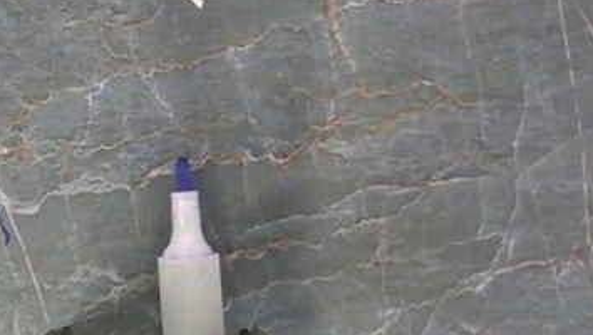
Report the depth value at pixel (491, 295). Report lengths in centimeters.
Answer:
16.7 cm
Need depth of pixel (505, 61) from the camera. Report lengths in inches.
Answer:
6.6 in
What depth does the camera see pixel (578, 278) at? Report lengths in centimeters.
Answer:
17.1 cm
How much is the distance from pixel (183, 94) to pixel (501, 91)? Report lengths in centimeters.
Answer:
6.8 cm
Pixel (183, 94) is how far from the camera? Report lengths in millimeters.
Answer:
153 mm
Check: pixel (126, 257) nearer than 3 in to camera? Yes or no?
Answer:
No
